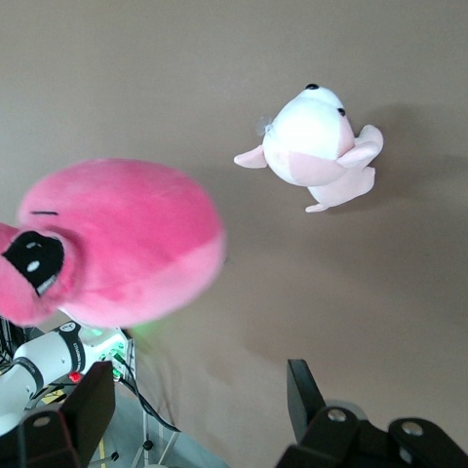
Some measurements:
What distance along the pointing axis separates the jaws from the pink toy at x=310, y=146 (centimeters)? Approximately 26.0 cm
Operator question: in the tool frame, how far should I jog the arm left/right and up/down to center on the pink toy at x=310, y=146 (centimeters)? Right by 10.6 cm, then up by 12.7 cm
